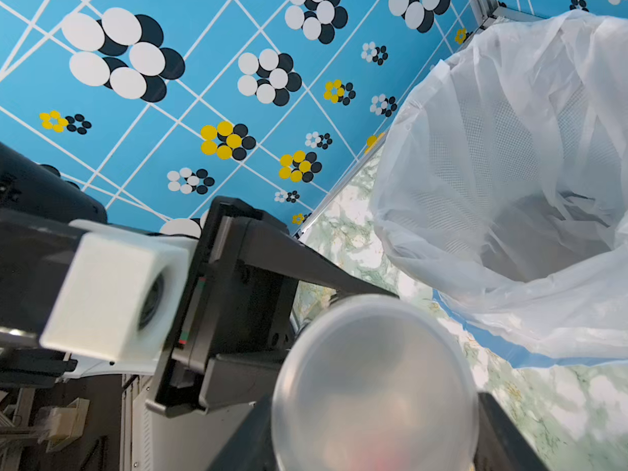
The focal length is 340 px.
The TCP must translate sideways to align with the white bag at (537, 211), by 9.2 inches to the right.
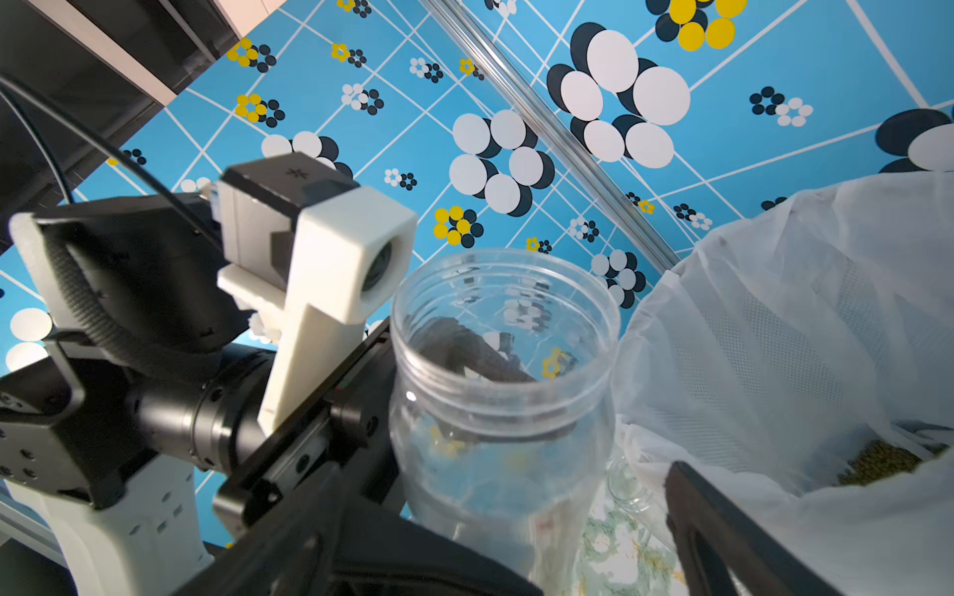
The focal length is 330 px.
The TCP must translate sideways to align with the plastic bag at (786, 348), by 10.9 inches to the right.
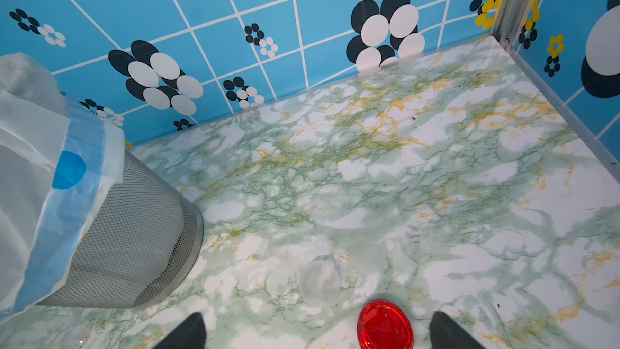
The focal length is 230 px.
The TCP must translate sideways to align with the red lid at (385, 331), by 3.2 inches to the right.
